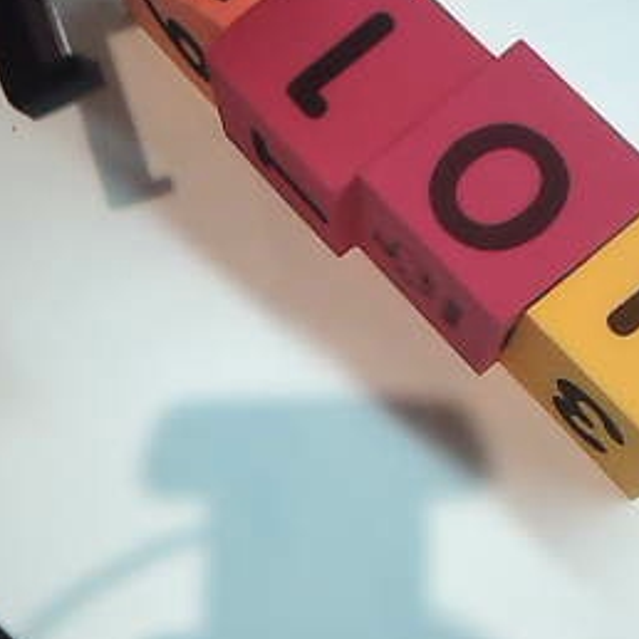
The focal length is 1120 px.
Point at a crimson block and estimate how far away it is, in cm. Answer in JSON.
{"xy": [513, 182], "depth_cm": 25.9}
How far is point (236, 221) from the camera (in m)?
0.323
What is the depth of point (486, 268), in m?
0.257
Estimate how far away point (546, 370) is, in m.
0.274
